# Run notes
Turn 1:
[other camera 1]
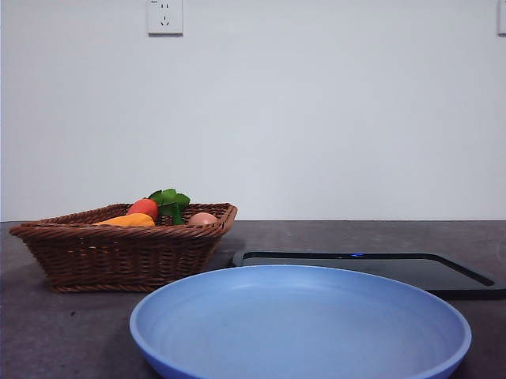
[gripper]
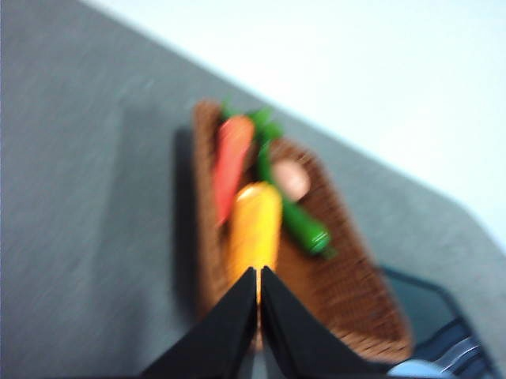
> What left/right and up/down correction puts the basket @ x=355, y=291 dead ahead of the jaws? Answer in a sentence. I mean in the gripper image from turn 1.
Move 0.094 meters right and 0.146 meters down.
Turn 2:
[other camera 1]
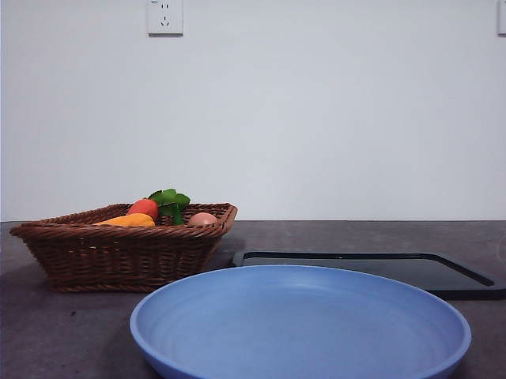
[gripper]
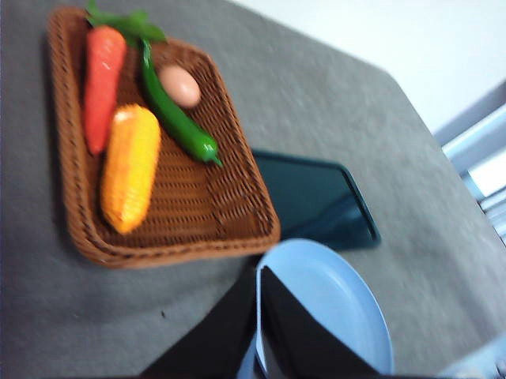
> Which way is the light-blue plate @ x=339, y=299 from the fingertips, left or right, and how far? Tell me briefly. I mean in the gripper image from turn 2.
Approximately 0.101 meters right.
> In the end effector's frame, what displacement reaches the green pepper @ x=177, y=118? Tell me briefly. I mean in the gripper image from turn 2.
Estimate: 0.095 meters left, 0.003 meters up and 0.311 meters forward.
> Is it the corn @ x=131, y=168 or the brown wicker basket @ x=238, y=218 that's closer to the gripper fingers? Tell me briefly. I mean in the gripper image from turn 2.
Nearer: the corn
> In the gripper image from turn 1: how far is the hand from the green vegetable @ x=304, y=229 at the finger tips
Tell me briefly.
Around 0.274 meters, I'd say.
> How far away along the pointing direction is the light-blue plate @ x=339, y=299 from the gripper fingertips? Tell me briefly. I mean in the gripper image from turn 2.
Roughly 0.272 meters ahead of the tips.
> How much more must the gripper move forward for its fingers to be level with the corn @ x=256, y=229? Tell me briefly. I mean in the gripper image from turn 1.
0.170 meters ahead.
